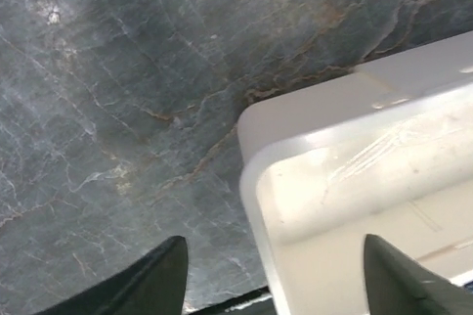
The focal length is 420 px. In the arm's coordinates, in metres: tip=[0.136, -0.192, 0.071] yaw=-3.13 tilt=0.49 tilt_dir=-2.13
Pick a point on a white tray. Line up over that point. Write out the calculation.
White tray: pixel (450, 152)
Spot straight below the gripper: (273, 244)
Error right in the picture ≈ 0.114 m
Error up in the picture ≈ 0.000 m
Picture right, in the arm's axes = (cos(yaw), sin(yaw)) = (cos(-3.13), sin(-3.13)) = (-1.000, -0.012)
Picture up, in the arm's axes = (-sin(yaw), cos(yaw)) = (0.012, -1.000)
Move = error right * picture right + error up * picture up = 0.114 * (-1.000, -0.012) + 0.000 * (0.012, -1.000) = (-0.114, -0.001) m
Goal = tip + move = (0.136, -0.192) + (-0.114, -0.001) = (0.022, -0.193) m
Length of the move = sqrt((-0.114)^2 + (-0.001)^2) = 0.114 m
Lined up before moving (within 0.02 m)? 0.114 >= 0.02, so no
